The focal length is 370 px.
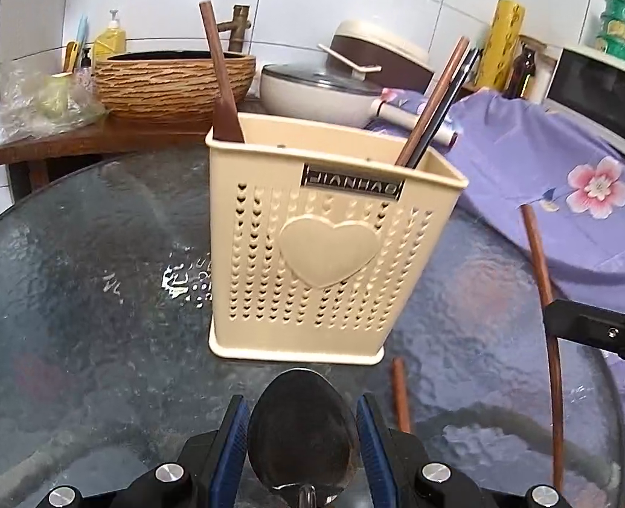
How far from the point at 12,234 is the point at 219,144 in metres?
0.349

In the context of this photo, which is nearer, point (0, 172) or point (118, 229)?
point (118, 229)

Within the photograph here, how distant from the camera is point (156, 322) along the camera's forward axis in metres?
0.273

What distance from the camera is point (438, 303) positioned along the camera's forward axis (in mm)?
364

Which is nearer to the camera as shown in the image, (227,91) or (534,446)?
(227,91)

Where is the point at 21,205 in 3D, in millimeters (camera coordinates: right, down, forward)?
(-390, -83, 386)

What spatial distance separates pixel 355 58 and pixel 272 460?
1004 millimetres

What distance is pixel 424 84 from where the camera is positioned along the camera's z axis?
97.9 cm

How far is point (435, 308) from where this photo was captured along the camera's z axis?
0.355m

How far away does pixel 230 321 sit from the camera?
241 millimetres

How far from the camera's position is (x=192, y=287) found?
315mm

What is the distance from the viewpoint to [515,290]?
1.386 ft

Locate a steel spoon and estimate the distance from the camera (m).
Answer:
(304, 440), 0.100 m

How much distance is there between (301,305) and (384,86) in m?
0.885

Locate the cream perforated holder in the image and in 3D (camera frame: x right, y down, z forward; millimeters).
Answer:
(325,240), at (7, -7, 206)

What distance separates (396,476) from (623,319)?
0.134 m

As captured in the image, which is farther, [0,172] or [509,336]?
[0,172]

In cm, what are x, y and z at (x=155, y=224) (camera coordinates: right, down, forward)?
(-17.6, -3.7, 39.3)

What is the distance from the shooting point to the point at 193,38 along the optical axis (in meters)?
0.947
